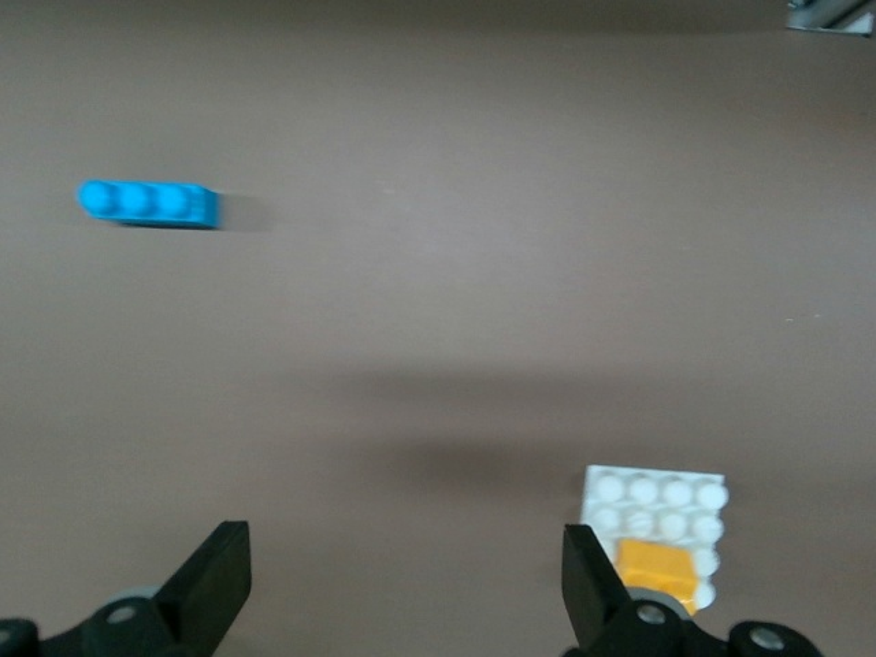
Q1. Seen by the camera, which item is not farther left, the blue brick at pixel (126, 201) or the yellow block at pixel (654, 567)?
A1. the yellow block

Q2. Listing the yellow block at pixel (654, 567) and the blue brick at pixel (126, 201) by position from left to right, someone accidentally reversed the order. Which ended up last, the blue brick at pixel (126, 201) or the yellow block at pixel (654, 567)?
A2. the blue brick

